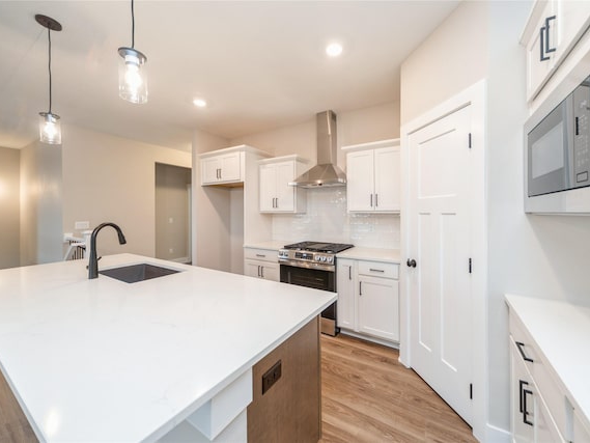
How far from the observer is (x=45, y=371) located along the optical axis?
747 mm

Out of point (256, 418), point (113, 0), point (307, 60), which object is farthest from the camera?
point (307, 60)

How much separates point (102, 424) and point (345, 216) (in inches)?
118

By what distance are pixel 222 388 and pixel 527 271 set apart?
5.22 feet

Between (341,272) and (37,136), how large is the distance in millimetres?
5908

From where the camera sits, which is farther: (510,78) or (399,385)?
(399,385)

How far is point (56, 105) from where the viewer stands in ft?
10.9

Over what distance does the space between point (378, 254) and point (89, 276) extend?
97.3 inches

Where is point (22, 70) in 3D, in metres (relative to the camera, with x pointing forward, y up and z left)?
(2.53, 1.46, 2.61)

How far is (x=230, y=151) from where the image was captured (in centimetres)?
366

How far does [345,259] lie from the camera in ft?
8.68

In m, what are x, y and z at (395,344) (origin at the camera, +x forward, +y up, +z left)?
(2.42, -1.25, -1.03)

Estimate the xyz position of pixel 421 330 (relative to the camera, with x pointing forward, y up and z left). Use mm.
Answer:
(1948, -894, -1047)

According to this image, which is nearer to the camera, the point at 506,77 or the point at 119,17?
the point at 506,77

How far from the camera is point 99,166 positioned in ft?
14.6

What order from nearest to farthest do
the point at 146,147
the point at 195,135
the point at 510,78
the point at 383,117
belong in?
the point at 510,78 < the point at 383,117 < the point at 195,135 < the point at 146,147

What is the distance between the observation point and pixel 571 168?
2.57ft

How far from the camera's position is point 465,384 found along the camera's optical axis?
1531mm

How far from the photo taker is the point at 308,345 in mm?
1271

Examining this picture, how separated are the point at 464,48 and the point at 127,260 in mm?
3171

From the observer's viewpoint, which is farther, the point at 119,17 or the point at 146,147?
the point at 146,147

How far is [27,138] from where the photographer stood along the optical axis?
4823 millimetres

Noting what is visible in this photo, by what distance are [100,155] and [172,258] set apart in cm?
296
